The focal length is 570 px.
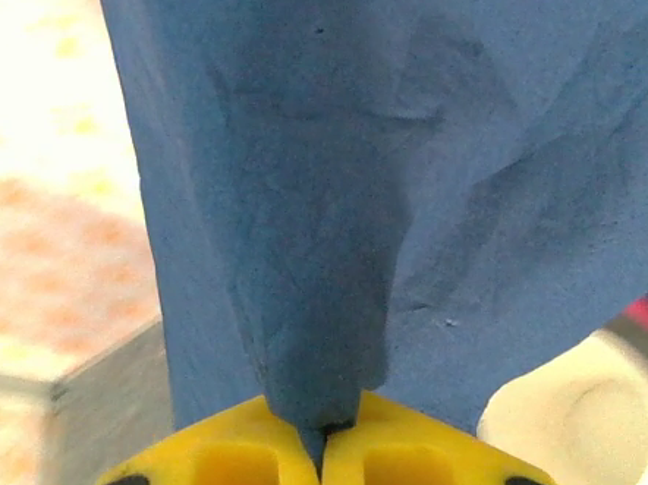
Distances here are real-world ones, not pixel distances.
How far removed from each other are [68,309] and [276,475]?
85.5cm

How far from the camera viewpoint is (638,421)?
26.9 cm

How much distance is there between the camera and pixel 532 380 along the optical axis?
30.3 cm

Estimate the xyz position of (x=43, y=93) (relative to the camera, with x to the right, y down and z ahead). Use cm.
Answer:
(-26.1, -13.9, 52.1)

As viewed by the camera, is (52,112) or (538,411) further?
(52,112)

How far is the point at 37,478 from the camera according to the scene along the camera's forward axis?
37.76 inches

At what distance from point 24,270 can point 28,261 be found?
0.021 m

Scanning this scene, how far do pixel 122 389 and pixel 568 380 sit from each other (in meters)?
0.714

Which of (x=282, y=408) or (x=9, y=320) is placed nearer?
(x=282, y=408)

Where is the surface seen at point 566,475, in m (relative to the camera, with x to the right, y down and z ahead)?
(0.117, 0.112, 0.283)

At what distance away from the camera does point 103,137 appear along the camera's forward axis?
57.8cm

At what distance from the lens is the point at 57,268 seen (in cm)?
75.2

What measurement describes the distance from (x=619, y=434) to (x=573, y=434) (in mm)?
21

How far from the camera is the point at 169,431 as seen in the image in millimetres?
750

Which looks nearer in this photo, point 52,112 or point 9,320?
point 52,112

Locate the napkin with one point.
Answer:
(406, 115)

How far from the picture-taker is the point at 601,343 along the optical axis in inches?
11.33

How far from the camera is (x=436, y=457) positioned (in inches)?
2.84
